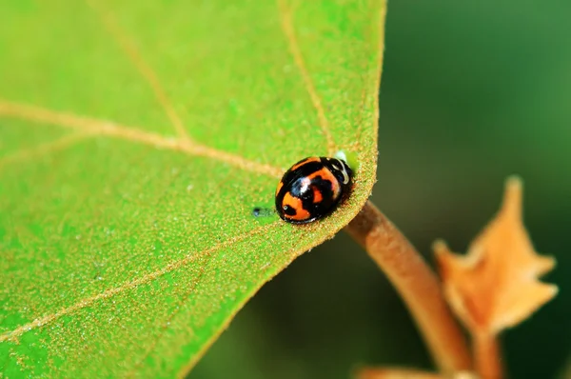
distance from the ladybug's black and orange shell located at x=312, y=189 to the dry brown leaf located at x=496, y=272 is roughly 1.5 centimeters
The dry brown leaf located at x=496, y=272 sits 7.5 centimeters from the camera.
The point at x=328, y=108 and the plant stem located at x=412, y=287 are 1.3 centimeters apart.
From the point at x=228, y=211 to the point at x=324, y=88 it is 1.1 centimeters.
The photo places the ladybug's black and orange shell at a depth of 7.3 centimeters.
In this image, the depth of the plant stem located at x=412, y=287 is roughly 7.1 centimeters.
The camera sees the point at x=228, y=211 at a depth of 6.9 centimeters.
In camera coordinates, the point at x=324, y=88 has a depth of 7.2 centimeters.
